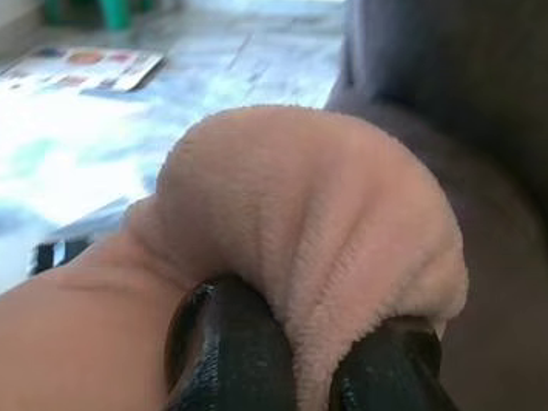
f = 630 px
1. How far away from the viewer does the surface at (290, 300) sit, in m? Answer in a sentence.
The surface at (290, 300) lies at roughly 0.075 metres from the camera.
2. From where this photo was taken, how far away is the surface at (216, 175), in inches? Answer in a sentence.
Measured from the camera, the surface at (216, 175) is 3.6 inches away.
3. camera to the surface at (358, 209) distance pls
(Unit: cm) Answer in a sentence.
The distance between the lens and the surface at (358, 209) is 8.1 centimetres.
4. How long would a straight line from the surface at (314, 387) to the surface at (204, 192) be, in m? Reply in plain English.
Straight-line distance, the surface at (314, 387) to the surface at (204, 192): 0.036 metres.
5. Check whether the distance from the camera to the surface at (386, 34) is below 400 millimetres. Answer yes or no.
No
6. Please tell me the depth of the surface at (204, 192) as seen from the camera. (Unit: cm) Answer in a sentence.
The range from the camera to the surface at (204, 192) is 9.2 centimetres.
